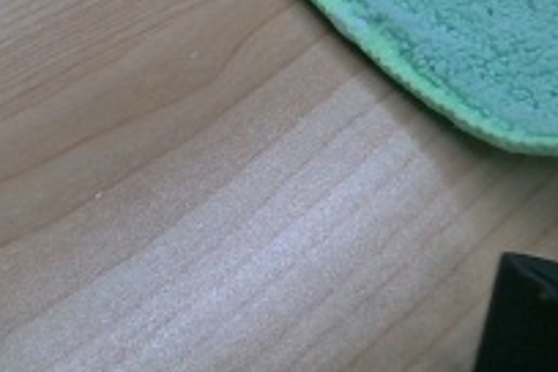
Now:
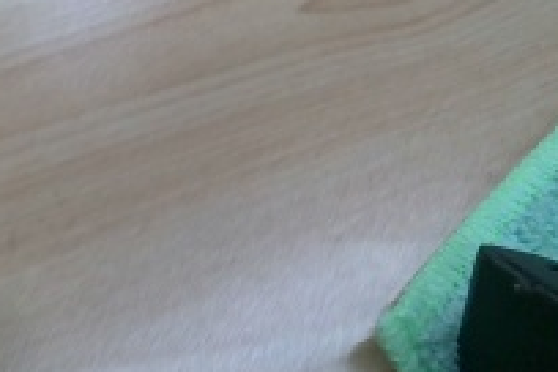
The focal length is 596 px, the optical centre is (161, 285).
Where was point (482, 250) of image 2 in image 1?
on the gripper
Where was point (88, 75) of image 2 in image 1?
out of view
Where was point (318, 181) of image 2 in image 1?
out of view
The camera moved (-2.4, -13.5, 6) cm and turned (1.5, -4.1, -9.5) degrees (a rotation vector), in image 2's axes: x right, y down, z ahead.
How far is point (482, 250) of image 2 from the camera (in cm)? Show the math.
In image 1: it moves with the camera, so can't triangulate
Depth ≈ 8.6 cm
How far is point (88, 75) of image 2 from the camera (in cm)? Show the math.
In image 1: out of view, so can't triangulate
Depth ≈ 12.6 cm
